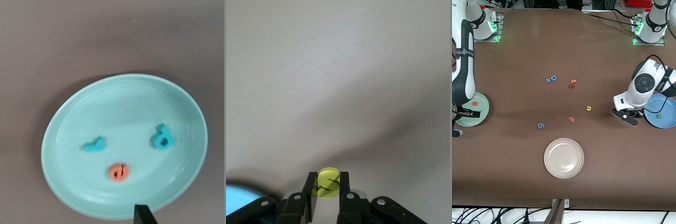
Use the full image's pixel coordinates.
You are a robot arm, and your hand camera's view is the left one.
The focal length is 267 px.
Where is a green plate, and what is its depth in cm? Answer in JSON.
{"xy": [129, 102], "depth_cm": 31.1}
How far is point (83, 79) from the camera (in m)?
0.304
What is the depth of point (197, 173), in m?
0.365
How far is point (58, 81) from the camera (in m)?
0.303
